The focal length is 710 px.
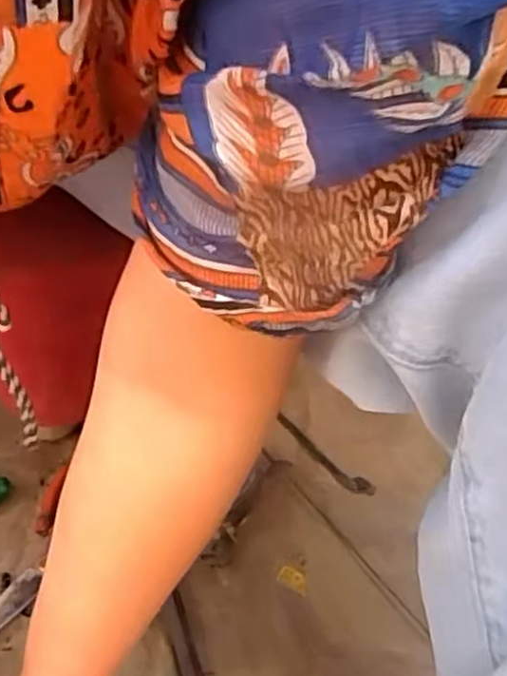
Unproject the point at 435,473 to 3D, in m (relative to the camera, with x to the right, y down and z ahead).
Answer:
(0.168, 0.129, 0.676)

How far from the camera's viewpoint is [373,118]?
195 mm

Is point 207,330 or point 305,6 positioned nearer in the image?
point 305,6

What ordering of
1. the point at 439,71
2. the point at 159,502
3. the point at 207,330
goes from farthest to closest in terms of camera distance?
the point at 159,502, the point at 207,330, the point at 439,71

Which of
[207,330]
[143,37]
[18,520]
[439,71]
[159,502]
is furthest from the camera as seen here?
[18,520]

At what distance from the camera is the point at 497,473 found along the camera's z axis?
0.228 meters

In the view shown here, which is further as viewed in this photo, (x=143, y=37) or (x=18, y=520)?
(x=18, y=520)

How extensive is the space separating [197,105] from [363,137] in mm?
48

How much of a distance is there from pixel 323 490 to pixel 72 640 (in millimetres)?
350

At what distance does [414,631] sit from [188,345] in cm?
39.4

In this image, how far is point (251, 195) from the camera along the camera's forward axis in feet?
0.692

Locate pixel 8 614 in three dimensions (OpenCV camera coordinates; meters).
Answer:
(-0.188, 0.212, 0.506)

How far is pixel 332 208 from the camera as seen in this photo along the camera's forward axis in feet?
0.715

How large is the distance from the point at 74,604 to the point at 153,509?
72 millimetres

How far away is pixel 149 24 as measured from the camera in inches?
8.85

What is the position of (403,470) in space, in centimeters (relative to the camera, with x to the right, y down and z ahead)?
(13.8, 12.6, 67.4)

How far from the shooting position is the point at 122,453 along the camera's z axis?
299 mm

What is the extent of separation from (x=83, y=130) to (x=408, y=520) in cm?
47.0

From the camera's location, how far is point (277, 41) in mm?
196

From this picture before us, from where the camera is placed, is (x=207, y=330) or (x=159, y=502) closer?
(x=207, y=330)

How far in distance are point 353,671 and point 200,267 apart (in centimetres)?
40.5

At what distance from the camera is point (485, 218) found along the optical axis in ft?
0.683

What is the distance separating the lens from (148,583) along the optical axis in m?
0.305
